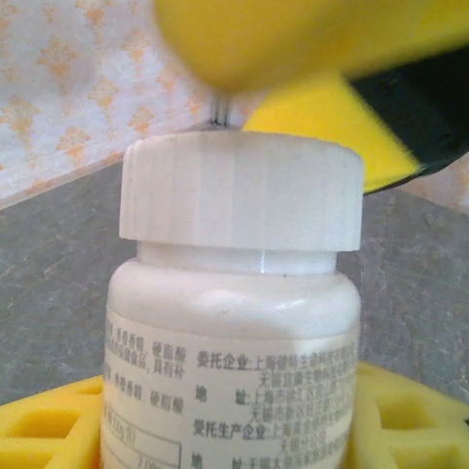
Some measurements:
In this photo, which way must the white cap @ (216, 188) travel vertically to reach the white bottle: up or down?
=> Down.
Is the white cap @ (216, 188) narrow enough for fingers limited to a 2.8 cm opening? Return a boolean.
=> True
